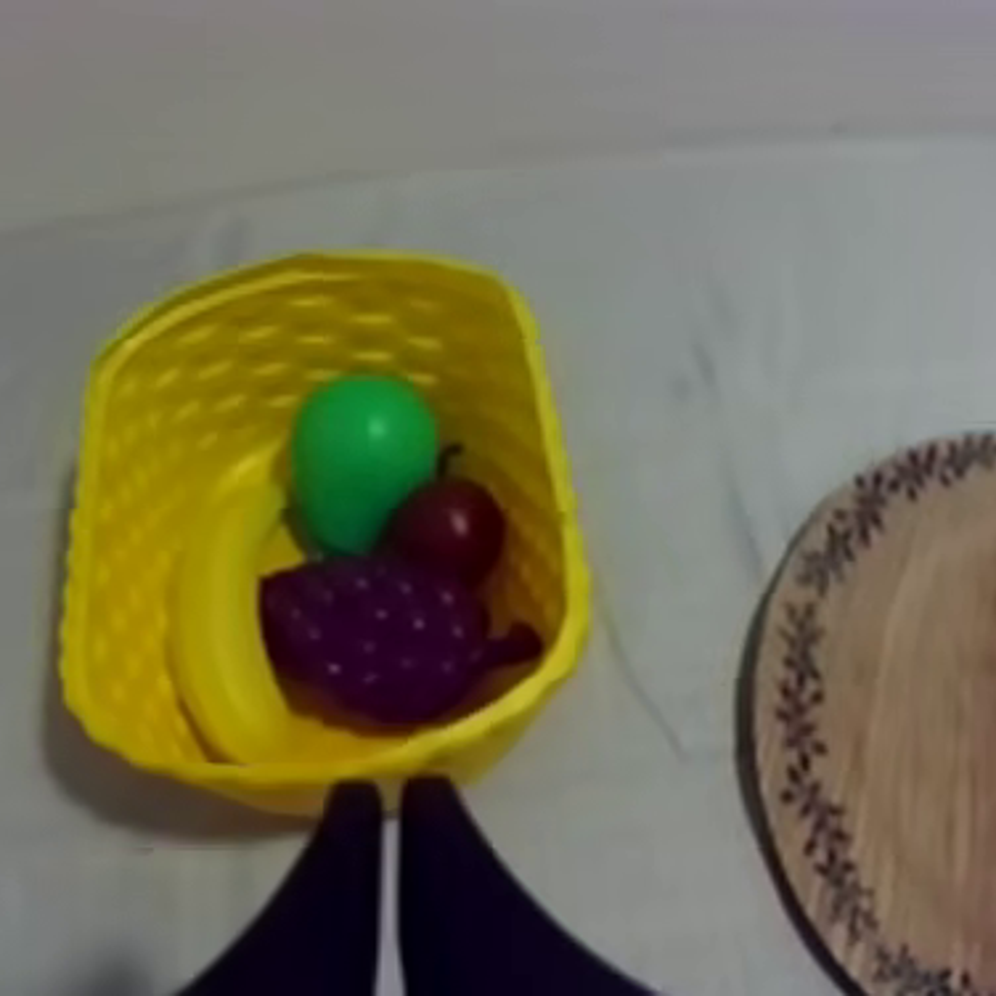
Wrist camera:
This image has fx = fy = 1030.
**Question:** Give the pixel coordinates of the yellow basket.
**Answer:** <131, 478>

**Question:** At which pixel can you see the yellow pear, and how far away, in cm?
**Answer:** no yellow pear in view

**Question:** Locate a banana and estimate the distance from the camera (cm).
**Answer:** <221, 647>, 42.6 centimetres

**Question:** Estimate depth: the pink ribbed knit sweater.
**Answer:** not in view

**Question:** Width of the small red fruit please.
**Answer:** 4.5 centimetres

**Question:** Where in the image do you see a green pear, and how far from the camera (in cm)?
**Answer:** <358, 456>, 44.4 centimetres

